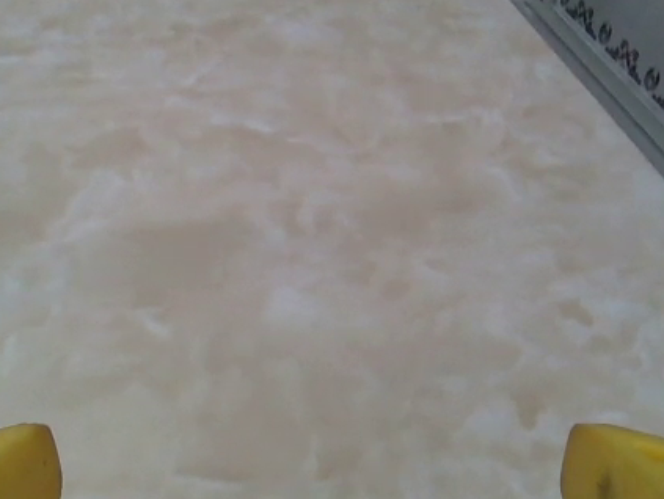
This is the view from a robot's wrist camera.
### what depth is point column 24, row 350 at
0.215 metres, roughly.

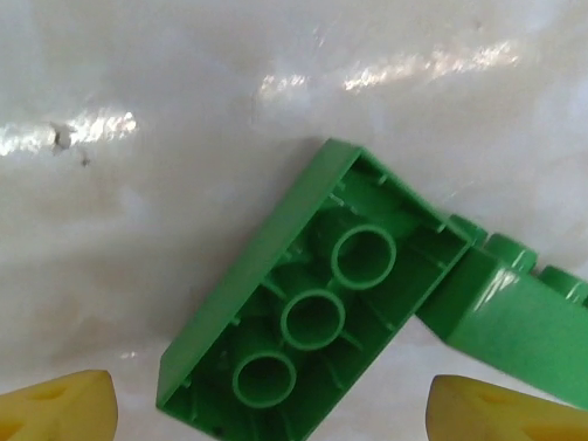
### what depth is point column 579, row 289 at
0.108 metres, roughly.

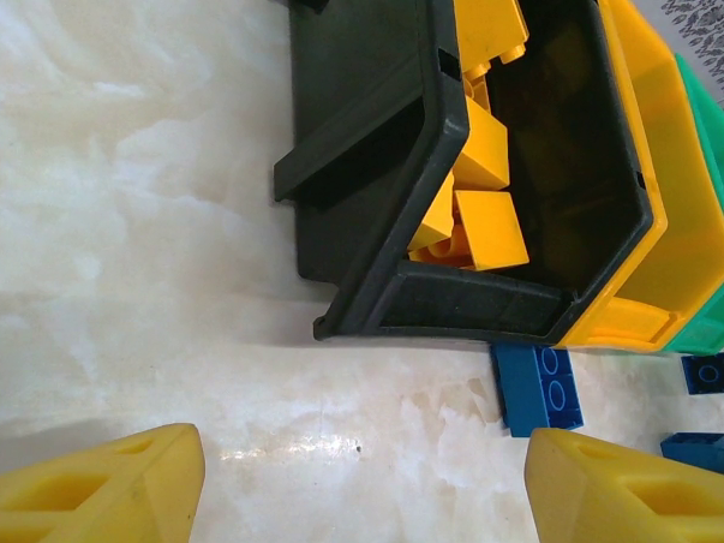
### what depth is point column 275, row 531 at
0.135 metres, roughly.

